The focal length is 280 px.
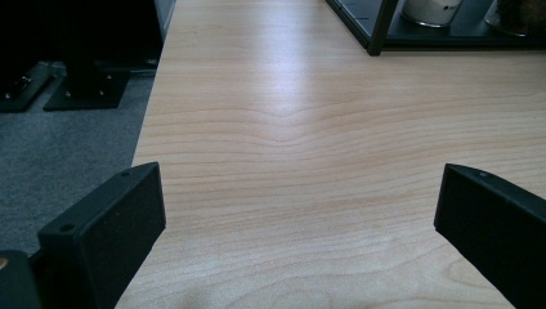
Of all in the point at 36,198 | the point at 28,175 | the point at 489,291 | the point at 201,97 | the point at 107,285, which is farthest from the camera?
the point at 28,175

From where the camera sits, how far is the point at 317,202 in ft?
0.479

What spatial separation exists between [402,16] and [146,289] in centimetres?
35.2

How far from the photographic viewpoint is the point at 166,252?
0.124 m

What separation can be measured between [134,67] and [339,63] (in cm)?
137.9

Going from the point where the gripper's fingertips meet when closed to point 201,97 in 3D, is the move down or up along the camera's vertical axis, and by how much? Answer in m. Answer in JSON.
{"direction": "up", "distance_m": 0.050}

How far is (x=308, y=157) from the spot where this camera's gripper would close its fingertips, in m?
0.056

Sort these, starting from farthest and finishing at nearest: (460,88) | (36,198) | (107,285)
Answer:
1. (36,198)
2. (460,88)
3. (107,285)

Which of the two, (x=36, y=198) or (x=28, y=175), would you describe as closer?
(x=36, y=198)

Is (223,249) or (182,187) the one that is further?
(182,187)

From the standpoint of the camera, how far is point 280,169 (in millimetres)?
161

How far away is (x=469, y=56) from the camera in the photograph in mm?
278

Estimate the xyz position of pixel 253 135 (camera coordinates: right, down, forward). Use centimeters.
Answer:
(-1.3, -1.2, 18.0)

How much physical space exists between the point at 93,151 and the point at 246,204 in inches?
42.55

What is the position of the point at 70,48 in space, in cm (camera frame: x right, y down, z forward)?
(-79.6, -41.8, 108.7)

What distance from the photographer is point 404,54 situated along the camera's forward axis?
0.272 meters

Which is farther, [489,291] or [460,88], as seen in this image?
[460,88]

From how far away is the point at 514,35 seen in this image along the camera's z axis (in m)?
0.295

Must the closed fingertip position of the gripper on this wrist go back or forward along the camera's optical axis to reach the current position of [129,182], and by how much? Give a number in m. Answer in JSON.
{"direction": "back", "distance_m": 0.038}

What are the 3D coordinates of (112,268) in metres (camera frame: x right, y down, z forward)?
(-0.037, 0.026, 0.064)

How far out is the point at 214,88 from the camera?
0.216 meters

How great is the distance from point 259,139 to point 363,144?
6.7 centimetres

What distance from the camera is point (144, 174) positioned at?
0.081 meters

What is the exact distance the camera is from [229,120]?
18.9cm

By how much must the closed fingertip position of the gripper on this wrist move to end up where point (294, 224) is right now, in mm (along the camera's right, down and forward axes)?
(1, 27, 23)

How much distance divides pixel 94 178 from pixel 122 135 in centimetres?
21.3

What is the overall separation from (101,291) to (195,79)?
0.620 feet
